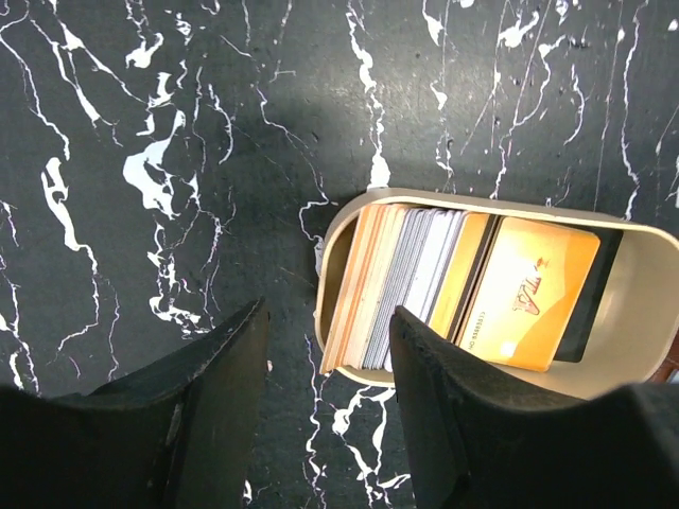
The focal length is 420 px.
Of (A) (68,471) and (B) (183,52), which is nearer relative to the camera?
(A) (68,471)

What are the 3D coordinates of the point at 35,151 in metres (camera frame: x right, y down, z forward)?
(-0.160, -0.057, 0.221)

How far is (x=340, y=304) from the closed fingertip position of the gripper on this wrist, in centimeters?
4.3

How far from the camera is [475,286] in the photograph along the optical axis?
230mm

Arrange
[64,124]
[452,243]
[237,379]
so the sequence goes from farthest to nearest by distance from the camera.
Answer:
[64,124] > [452,243] > [237,379]

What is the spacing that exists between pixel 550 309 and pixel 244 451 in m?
0.192

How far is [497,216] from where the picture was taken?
0.714ft

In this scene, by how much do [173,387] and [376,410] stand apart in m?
0.227

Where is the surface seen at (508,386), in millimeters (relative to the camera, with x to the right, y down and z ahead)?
(32, 23, 75)

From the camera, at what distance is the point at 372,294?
0.202 meters

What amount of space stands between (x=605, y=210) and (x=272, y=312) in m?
0.205

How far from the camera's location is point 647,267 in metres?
0.231

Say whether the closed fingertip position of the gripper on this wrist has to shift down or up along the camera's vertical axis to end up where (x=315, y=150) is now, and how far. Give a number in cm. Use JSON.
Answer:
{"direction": "up", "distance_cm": 7.7}

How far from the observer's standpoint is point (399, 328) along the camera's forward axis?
124mm

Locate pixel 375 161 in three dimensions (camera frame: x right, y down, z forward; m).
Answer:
(0.024, -0.052, 0.228)

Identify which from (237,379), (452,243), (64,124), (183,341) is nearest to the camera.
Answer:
(237,379)

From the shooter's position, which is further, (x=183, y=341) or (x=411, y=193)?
(x=183, y=341)

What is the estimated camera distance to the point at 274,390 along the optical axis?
10.66 inches

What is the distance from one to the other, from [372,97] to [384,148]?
2.8 cm

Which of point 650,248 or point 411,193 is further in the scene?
point 650,248

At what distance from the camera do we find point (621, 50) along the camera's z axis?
214 millimetres

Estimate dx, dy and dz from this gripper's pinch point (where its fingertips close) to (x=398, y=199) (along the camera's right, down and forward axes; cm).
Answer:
(3.2, -4.5, 3.9)

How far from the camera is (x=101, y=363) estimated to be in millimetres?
261

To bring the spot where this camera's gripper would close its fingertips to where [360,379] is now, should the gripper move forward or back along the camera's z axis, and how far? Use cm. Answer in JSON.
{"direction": "forward", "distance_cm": 6.6}

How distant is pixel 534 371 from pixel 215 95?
0.785 ft

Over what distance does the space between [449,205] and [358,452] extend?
19.1 centimetres

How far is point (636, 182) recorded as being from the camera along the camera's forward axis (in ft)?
0.772
